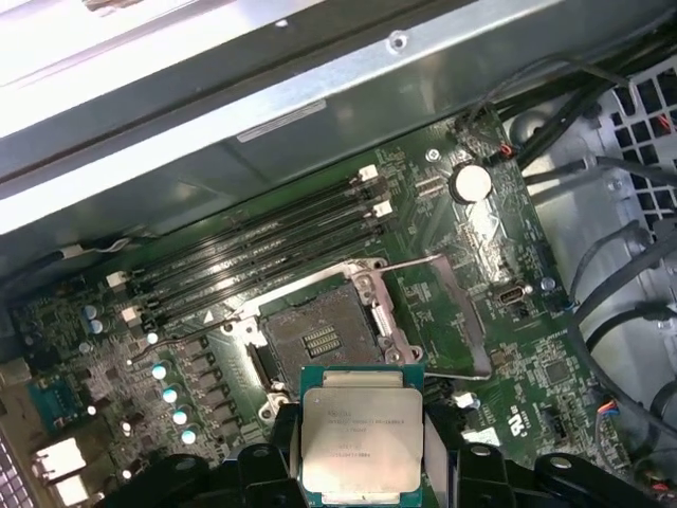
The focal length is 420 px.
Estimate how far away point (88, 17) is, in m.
0.254
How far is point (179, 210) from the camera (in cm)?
20.4
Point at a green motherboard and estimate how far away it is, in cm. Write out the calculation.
Position in the image: (365, 264)
Edges: (110, 441), (557, 277)
Apparent span = sqrt((557 - 110)**2 + (441 - 277)**2) = 476 px
True span ~ 28.3 cm
Depth = focal length * true span / apparent span = 420 * 28.3 / 476 = 25.0 cm
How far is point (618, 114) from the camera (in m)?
0.238
